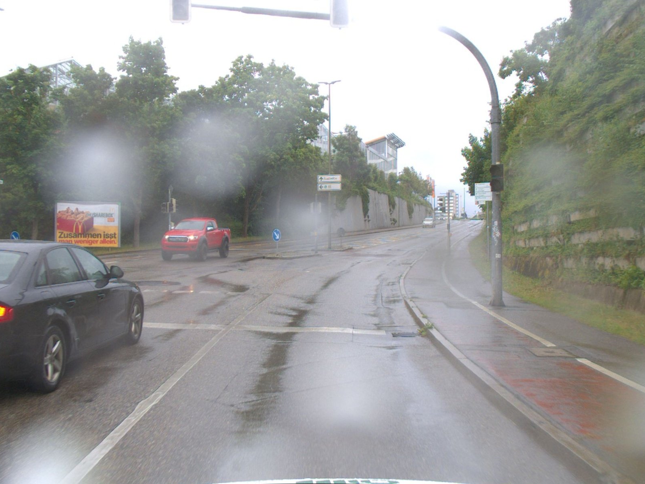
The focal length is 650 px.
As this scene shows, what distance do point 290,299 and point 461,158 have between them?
184 feet

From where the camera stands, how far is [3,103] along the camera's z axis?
1431 inches

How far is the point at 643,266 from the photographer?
12.2 meters

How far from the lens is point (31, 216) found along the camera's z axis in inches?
1501

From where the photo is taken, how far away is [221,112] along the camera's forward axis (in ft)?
151

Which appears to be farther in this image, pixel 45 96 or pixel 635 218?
pixel 45 96

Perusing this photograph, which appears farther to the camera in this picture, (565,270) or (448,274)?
(448,274)

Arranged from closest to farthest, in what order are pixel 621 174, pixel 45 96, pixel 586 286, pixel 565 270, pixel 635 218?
1. pixel 635 218
2. pixel 621 174
3. pixel 586 286
4. pixel 565 270
5. pixel 45 96

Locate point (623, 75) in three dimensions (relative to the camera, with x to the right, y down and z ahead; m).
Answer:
(7.25, -3.82, 15.78)

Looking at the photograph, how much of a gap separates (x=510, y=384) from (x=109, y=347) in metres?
5.11

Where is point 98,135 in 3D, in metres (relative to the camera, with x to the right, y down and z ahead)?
(-13.57, -6.16, 39.23)

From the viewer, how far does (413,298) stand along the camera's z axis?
16496 mm

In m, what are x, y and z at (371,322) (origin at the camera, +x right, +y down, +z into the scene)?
(0.90, 1.43, 12.10)

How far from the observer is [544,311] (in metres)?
13.0

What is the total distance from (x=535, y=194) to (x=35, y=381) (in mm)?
20428

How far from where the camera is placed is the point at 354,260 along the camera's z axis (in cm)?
3387

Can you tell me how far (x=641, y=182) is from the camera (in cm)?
1265

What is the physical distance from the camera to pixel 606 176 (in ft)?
48.3

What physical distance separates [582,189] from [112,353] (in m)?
12.2

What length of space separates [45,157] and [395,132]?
814 inches

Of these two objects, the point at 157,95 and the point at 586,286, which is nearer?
the point at 586,286

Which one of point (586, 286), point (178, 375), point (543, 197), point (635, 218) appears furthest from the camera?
point (543, 197)

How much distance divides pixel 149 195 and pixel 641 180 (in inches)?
1380
